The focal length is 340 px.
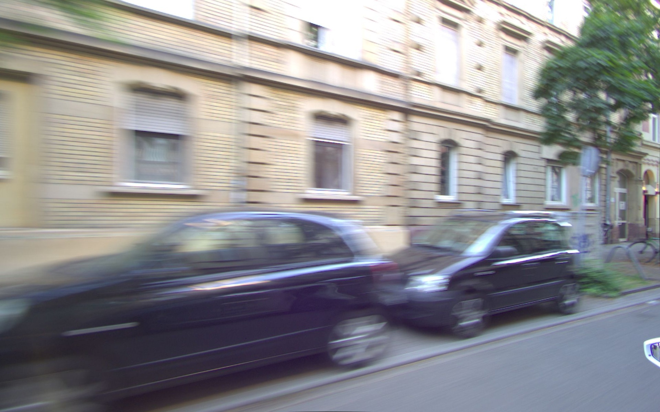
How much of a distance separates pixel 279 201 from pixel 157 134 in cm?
294

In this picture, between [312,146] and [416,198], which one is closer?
[312,146]

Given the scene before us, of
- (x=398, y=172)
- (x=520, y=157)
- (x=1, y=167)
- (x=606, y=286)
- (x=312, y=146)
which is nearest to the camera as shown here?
(x=1, y=167)

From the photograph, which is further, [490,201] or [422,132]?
[490,201]

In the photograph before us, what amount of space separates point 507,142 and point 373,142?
6084 mm

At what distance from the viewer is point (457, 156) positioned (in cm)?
1092

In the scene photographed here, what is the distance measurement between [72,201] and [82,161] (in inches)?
28.0

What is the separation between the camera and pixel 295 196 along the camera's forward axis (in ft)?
26.7

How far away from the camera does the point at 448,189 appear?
438 inches

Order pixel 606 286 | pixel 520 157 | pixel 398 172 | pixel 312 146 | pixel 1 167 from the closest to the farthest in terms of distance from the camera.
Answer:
pixel 1 167 < pixel 606 286 < pixel 312 146 < pixel 398 172 < pixel 520 157

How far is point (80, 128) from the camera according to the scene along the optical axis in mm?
6192

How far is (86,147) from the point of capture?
245 inches

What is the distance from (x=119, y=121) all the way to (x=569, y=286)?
8.48 meters

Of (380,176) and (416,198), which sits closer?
(380,176)

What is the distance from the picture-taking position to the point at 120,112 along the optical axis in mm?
6659

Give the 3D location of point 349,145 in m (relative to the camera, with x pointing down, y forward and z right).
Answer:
(-1.62, 8.96, 0.44)

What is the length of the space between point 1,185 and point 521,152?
14.7 meters

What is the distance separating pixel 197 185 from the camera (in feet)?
23.6

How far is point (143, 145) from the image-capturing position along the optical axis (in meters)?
7.12

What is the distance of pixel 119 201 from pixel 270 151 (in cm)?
316

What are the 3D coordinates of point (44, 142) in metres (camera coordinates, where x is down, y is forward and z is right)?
(-1.11, 5.93, -5.04)

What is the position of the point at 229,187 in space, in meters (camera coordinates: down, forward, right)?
(-0.44, 7.54, -2.30)

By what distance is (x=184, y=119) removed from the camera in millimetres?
7244
